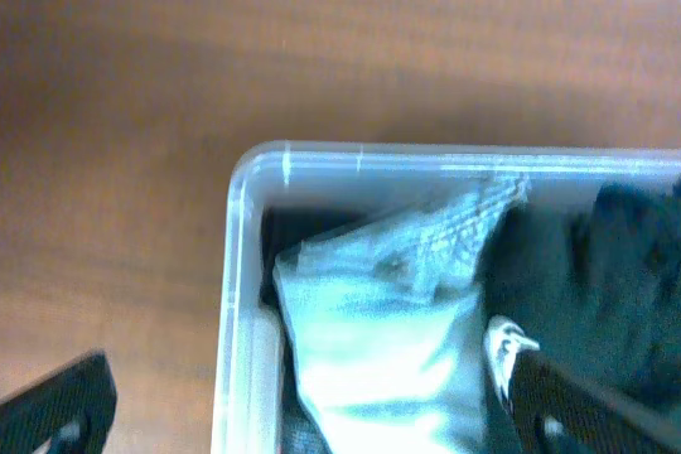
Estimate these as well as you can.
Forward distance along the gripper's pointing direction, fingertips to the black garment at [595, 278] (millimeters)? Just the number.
105

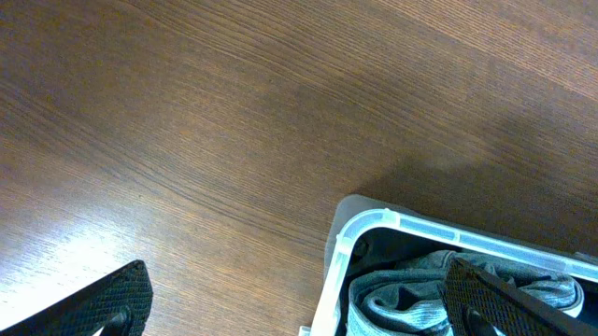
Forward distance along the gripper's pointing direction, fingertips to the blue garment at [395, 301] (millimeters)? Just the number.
78

